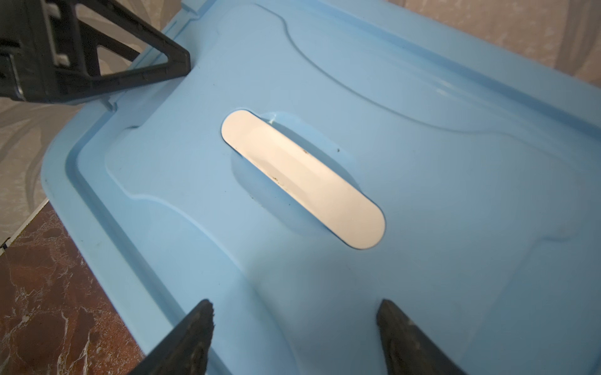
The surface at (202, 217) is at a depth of 12.6 cm.
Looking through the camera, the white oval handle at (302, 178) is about 11.6 cm away.
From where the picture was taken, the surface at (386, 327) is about 8.6 cm away.
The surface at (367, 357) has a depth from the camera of 9.1 cm.
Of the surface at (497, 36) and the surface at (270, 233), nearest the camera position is the surface at (270, 233).
